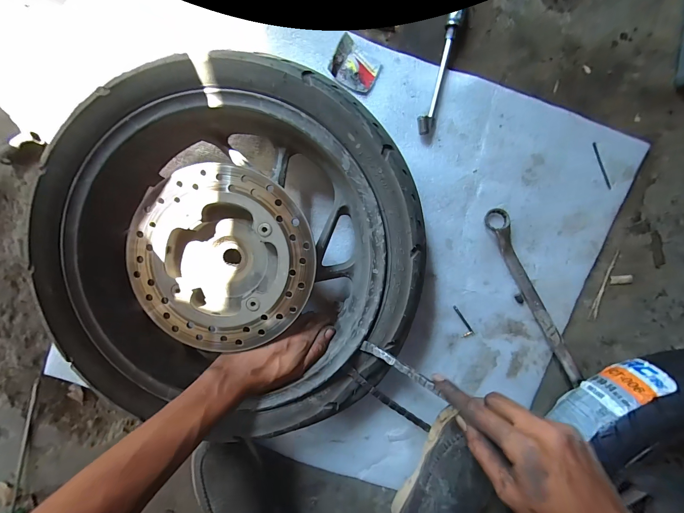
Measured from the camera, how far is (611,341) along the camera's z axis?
18.77 inches

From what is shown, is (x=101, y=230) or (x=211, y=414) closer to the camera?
(x=211, y=414)

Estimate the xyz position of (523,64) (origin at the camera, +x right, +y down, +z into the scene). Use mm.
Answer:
(259, -275, 434)

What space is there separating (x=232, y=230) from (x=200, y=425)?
0.699 ft

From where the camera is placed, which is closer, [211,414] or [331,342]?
[211,414]

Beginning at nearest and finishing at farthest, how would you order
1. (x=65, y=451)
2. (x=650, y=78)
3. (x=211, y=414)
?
1. (x=211, y=414)
2. (x=650, y=78)
3. (x=65, y=451)

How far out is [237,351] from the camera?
0.364 metres

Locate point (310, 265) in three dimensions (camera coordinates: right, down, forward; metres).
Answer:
(-0.036, 0.011, 0.350)

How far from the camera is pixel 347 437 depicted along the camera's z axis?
19.18 inches

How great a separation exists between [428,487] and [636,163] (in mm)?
542

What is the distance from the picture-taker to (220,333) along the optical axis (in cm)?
36.0

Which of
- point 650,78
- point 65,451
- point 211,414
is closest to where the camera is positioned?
point 211,414

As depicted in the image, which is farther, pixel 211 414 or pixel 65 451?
pixel 65 451

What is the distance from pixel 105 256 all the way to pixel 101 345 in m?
0.113

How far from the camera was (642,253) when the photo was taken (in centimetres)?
46.4

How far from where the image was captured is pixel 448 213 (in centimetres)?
45.4

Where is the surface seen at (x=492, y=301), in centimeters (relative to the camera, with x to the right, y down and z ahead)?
(23.1, 7.0, 46.8)

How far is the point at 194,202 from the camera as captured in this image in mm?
344

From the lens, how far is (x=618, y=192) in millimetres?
448

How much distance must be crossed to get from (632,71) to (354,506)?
79.1 centimetres

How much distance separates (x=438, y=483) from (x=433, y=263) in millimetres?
291

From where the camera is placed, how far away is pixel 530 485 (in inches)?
9.43

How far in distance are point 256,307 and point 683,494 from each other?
2.058ft
